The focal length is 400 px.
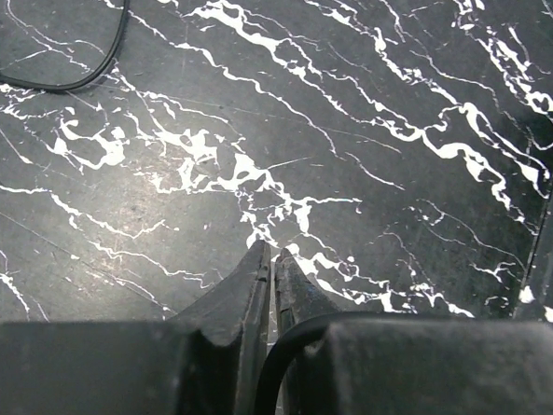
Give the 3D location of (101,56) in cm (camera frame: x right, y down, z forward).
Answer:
(-11.3, -9.7, 25.7)

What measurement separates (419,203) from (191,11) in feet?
0.718

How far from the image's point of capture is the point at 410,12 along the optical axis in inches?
13.66

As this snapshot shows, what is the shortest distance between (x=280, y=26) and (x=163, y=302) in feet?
0.706

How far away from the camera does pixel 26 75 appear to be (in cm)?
24.1

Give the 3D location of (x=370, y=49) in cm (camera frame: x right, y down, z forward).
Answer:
(7.7, -12.8, 32.5)

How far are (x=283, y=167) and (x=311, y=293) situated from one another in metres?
0.190

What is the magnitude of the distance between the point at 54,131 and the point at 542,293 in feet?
1.262

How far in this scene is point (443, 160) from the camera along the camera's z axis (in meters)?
0.325

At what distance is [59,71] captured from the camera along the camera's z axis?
9.72 inches

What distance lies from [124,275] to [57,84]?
0.408 feet

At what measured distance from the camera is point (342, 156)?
297 millimetres

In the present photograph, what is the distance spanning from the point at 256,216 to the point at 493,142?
225 mm

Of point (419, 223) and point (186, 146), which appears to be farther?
point (419, 223)

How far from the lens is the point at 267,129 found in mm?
283

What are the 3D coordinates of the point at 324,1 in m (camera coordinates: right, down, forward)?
(0.038, -0.165, 0.320)

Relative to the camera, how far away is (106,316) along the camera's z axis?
0.229m

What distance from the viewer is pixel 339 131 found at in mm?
301

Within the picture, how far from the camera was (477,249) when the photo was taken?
0.319 metres

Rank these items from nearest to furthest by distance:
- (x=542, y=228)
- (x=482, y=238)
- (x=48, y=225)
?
(x=48, y=225), (x=482, y=238), (x=542, y=228)

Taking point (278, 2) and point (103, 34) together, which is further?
point (278, 2)

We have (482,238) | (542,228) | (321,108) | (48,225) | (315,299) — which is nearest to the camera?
(315,299)
